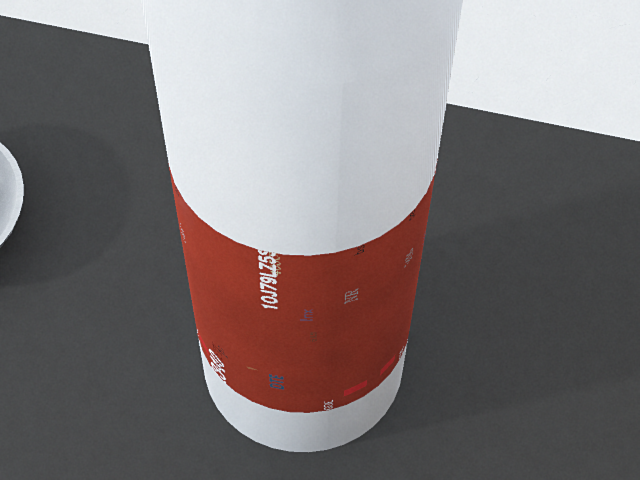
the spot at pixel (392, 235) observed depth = 35 cm
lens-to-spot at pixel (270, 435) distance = 46 cm
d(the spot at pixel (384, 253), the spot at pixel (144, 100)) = 26 cm
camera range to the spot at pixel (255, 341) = 39 cm
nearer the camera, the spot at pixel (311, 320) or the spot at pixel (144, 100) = the spot at pixel (311, 320)
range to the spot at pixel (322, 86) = 28 cm
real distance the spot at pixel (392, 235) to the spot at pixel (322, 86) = 9 cm
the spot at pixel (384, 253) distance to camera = 35 cm
